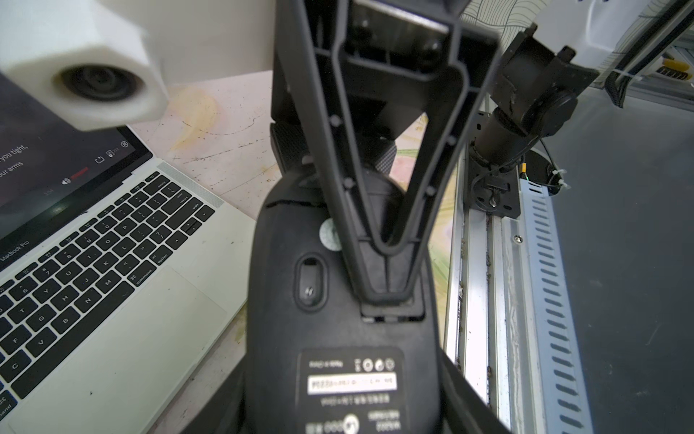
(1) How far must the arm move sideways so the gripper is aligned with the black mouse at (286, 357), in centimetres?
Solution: 1.5 centimetres left
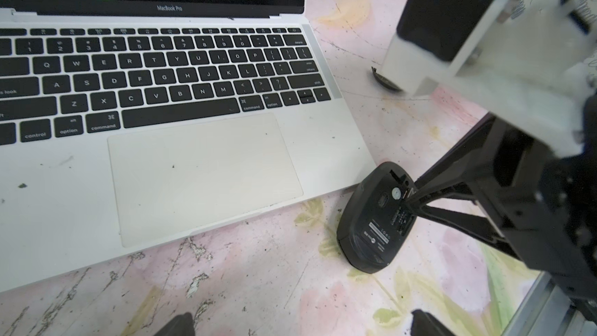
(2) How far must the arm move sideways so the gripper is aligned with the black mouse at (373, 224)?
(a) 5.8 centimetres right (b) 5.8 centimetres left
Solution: (a)
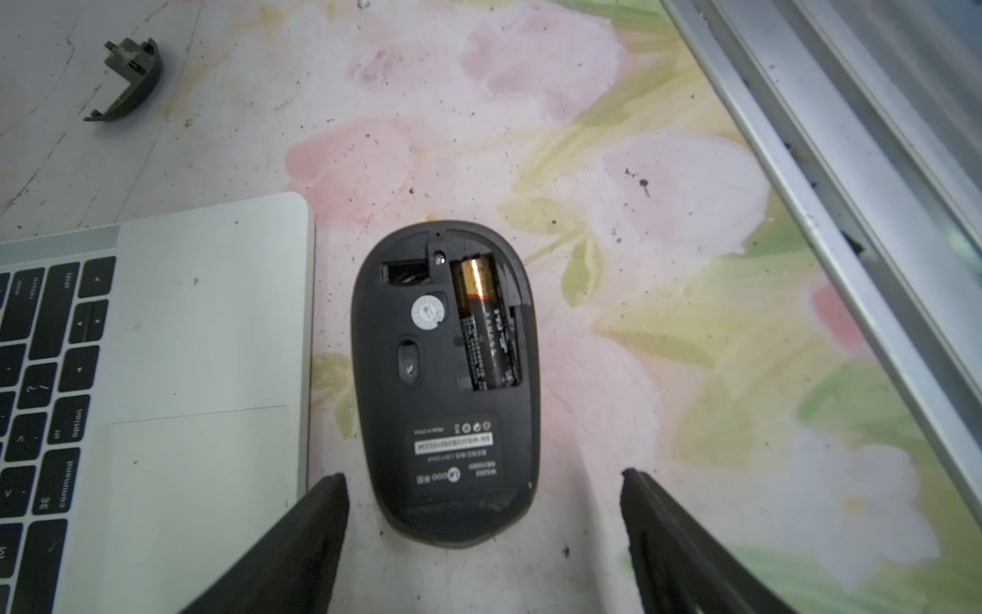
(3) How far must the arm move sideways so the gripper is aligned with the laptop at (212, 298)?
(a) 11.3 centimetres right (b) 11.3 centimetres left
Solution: (b)
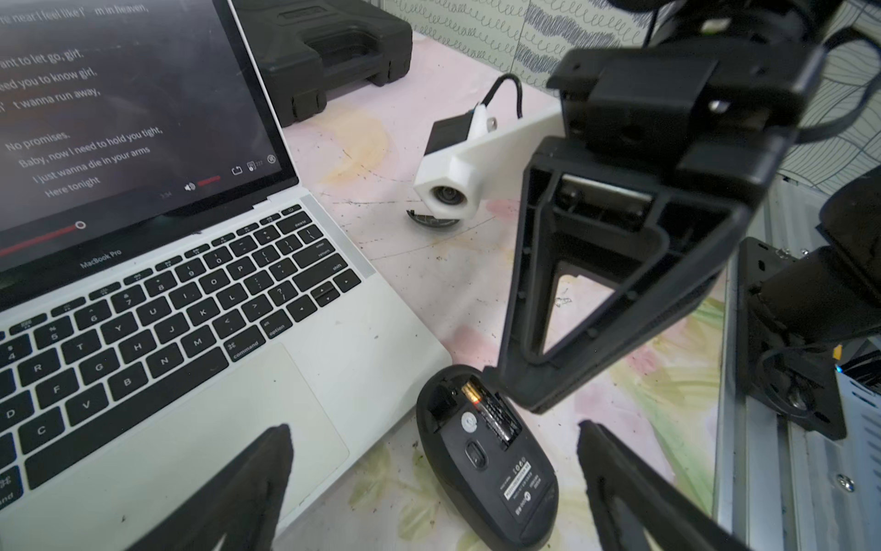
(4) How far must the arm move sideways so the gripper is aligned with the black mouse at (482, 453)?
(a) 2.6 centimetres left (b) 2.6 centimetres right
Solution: (b)
